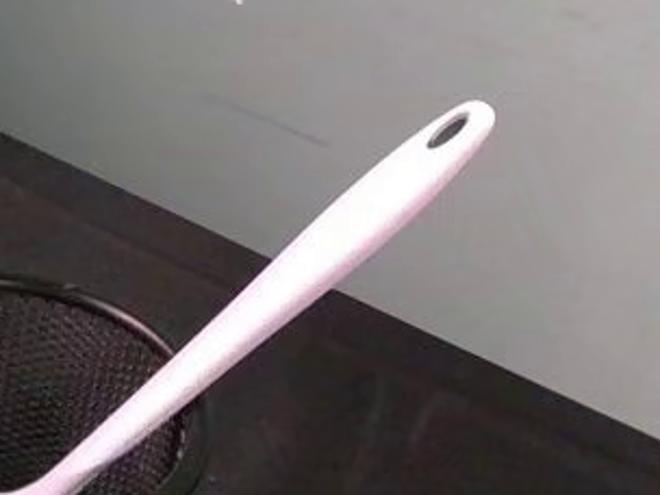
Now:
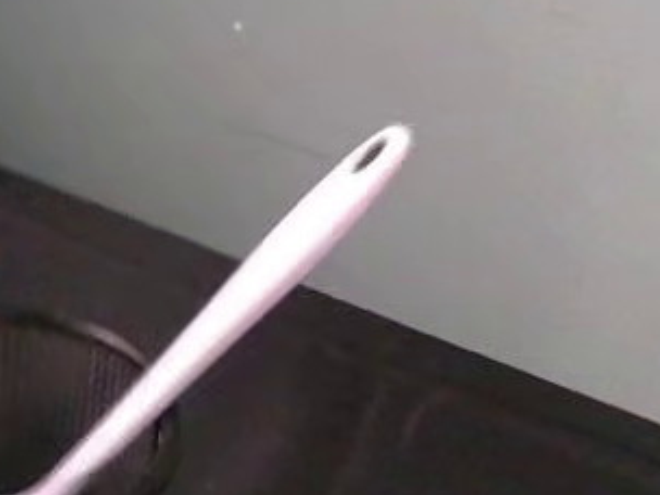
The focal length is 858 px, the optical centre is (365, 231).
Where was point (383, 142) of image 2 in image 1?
[463, 117]
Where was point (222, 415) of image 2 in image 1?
[218, 407]
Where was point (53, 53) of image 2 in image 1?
[40, 13]
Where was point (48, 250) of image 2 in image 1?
[35, 217]
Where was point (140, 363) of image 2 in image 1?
[159, 347]
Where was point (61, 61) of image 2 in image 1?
[49, 23]
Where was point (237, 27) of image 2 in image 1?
[238, 1]
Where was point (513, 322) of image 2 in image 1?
[499, 327]
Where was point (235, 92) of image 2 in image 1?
[230, 69]
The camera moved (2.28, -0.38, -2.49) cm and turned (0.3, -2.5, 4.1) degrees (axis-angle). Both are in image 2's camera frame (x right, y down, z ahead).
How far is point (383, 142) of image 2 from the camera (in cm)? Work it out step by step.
Match in image 1: (463, 117)
Lens distortion: small
With the camera's turn undone = (463, 117) rotated by (-0.3, 2.5, -4.1) degrees = (493, 113)
Parallax in x = 493 - 383 = 110 px
Pixels from centre = 493 - 365 = 128 px
Depth = (focal length * move right - pixels from centre * move ahead) / parallax = (858 * 2.28 - 128 * (-2.49)) / 110 = (1956.24 - (-318.72)) / 110 = 2274.96 / 110 = 20.7 cm
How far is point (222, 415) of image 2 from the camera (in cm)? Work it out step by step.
Match in image 1: (218, 407)
Lens distortion: small
With the camera's turn undone = (218, 407) rotated by (-0.3, 2.5, -4.1) degrees = (269, 419)
Parallax in x = 269 - 222 = 47 px
Pixels from centre = 269 - 365 = -96 px
Depth = (focal length * move right - pixels from centre * move ahead) / parallax = (858 * 2.28 - (-96) * (-2.49)) / 47 = (1956.24 - 239.04) / 47 = 1717.2 / 47 = 36.5 cm
